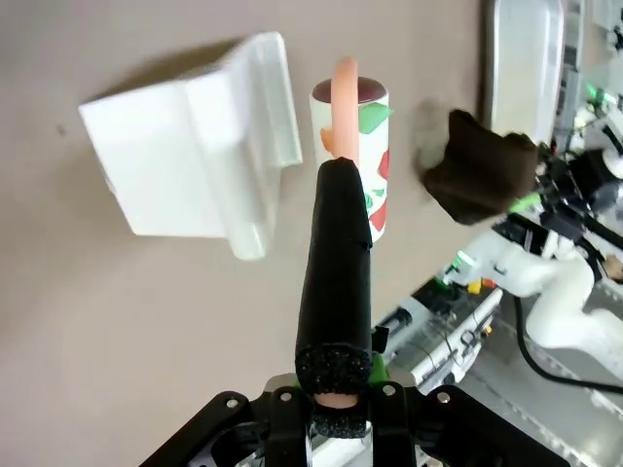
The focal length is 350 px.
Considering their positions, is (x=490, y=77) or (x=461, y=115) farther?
(x=490, y=77)

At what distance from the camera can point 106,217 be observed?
22.2cm

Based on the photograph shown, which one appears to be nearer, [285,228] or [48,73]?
[48,73]

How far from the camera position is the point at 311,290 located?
9.7cm

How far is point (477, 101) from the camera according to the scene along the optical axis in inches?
16.98

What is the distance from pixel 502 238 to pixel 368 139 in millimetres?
809

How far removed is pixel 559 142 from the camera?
1.440 meters

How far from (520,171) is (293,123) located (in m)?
0.227

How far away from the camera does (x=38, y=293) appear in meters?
0.209

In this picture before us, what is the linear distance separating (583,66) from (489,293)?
4.163 ft

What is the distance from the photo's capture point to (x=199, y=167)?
189 millimetres

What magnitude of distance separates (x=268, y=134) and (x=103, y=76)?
0.389 feet

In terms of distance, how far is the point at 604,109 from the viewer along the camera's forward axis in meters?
1.446

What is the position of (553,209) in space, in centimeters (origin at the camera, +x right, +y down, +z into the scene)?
(28.2, -3.4, 34.5)

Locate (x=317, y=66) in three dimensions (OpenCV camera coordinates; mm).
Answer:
(5, -141, 267)

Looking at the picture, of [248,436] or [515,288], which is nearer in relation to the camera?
[248,436]

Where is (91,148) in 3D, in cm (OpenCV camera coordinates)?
(-14.3, -5.9, 19.4)

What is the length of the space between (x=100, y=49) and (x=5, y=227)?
13.4 centimetres

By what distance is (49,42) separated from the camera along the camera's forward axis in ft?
0.468

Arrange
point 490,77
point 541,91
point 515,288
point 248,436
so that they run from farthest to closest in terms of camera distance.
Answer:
point 515,288 > point 541,91 > point 490,77 > point 248,436

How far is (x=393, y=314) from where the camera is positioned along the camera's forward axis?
0.907 m

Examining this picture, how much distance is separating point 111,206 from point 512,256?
0.849 m

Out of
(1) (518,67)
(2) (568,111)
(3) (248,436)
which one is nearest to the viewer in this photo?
(3) (248,436)
